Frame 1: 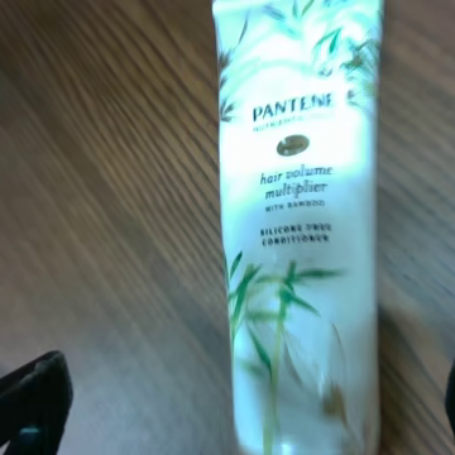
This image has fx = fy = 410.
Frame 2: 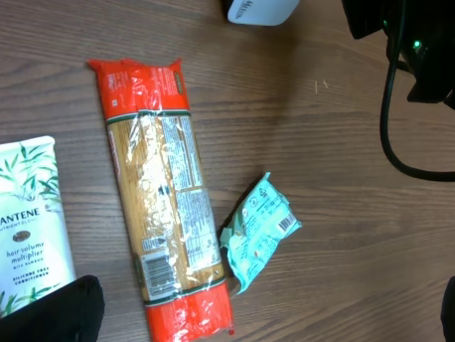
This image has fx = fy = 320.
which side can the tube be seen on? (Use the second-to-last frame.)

right

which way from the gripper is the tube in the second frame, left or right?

left

